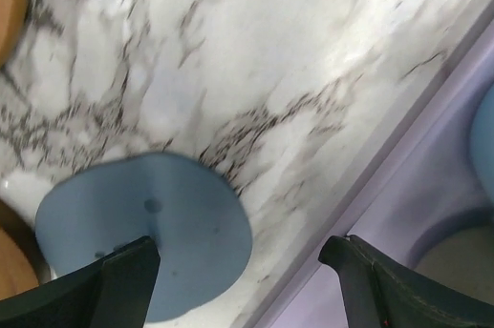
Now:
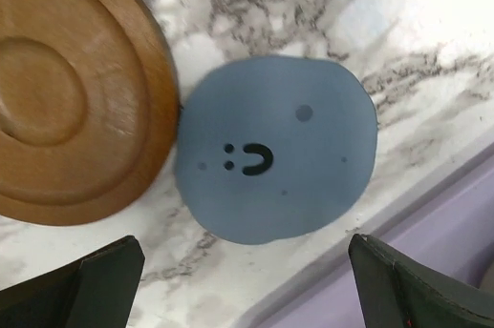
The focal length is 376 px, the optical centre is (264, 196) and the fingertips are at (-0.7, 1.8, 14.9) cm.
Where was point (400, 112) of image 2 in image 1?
[254, 169]
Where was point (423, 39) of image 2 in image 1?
[243, 97]
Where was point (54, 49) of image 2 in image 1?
out of view
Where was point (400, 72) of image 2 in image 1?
[236, 135]
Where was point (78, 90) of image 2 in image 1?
out of view
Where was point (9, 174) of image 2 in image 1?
out of view
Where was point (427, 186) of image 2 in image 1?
[319, 221]
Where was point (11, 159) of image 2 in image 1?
out of view
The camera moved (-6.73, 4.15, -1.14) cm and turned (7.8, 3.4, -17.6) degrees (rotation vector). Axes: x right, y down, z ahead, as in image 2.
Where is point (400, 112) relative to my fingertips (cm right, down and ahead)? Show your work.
Match in image 1: (254, 169)
Lens distortion: small
Corrected for the turn = (254, 169) rotated by (-7.8, -3.4, 17.6) degrees = (233, 214)
Parallax in x = 233 - 400 = -167 px
Pixels from centre = 233 - 264 = -31 px
Depth = (focal length · move right - pixels from centre · move ahead) / parallax = (376 · (-6.73) - (-31) · (-1.14)) / (-167) = (-2530.48 - 35.34) / (-167) = -2565.82 / (-167) = 15.4 cm
Right of the camera = (x - centre x) · depth / focal length = (400 - 264) · 15.4 / 376 = 5.6 cm
Down from the camera = (y - centre y) · depth / focal length = (112 - 196) · 15.4 / 376 = -3.4 cm
Offset = (right, down, depth) - fingertips = (5.6, -3.4, 15.4) - (-0.7, 1.8, 14.9) = (6.3, -5.2, 0.5) cm
Would closing now pinch that exact spot? no
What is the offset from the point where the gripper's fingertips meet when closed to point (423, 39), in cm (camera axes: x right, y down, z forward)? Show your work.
Match in image 1: (243, 97)
Lens distortion: small
Corrected for the turn = (243, 97) rotated by (-7.8, -3.4, 17.6) degrees = (244, 144)
Parallax in x = 244 - 423 = -179 px
Pixels from centre = 244 - 264 = -20 px
Depth = (focal length · move right - pixels from centre · move ahead) / parallax = (376 · (-6.73) - (-20) · (-1.14)) / (-179) = (-2530.48 - 22.8) / (-179) = -2553.28 / (-179) = 14.3 cm
Right of the camera = (x - centre x) · depth / focal length = (423 - 264) · 14.3 / 376 = 6.0 cm
Down from the camera = (y - centre y) · depth / focal length = (39 - 196) · 14.3 / 376 = -6.0 cm
Offset = (right, down, depth) - fingertips = (6.0, -6.0, 14.3) - (-0.7, 1.8, 14.9) = (6.7, -7.8, -0.6) cm
Would closing now pinch that exact spot? no
